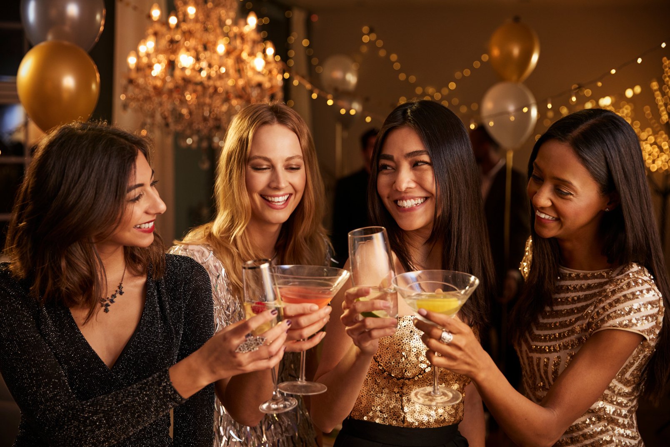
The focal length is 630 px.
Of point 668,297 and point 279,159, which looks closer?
point 668,297

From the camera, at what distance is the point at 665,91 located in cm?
743

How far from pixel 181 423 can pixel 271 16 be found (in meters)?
8.01

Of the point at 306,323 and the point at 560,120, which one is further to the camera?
the point at 560,120

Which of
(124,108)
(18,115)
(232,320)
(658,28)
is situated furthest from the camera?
(658,28)

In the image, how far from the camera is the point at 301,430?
7.91 feet

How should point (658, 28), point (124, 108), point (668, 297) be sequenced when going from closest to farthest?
1. point (668, 297)
2. point (124, 108)
3. point (658, 28)

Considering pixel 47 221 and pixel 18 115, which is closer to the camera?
pixel 47 221

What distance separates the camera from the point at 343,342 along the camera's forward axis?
1928mm

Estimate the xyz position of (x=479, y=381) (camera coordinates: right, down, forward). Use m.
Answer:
(0.39, 0.42, 1.69)

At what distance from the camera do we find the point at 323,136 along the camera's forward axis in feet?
33.3

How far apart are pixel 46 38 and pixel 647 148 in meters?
6.47

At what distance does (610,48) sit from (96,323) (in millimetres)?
9023

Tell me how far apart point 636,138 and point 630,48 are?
8113 mm

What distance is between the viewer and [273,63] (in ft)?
18.2

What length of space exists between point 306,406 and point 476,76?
7838 millimetres

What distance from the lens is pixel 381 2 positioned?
9445mm

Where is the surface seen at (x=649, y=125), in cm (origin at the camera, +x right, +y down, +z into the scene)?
(431, -134, 862)

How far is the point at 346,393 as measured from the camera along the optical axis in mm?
1813

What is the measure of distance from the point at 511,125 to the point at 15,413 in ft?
12.9

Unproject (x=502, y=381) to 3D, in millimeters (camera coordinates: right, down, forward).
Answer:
(456, 432, 1717)

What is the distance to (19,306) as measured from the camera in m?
1.72

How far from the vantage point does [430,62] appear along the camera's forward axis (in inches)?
381
